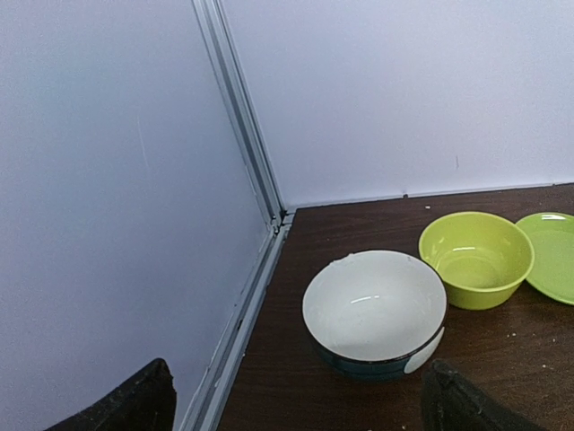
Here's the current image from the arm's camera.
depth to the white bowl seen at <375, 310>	10 in
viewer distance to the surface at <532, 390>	6 in
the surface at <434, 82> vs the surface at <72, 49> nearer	the surface at <72, 49>
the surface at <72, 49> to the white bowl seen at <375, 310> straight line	13 in
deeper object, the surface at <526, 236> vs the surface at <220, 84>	the surface at <220, 84>
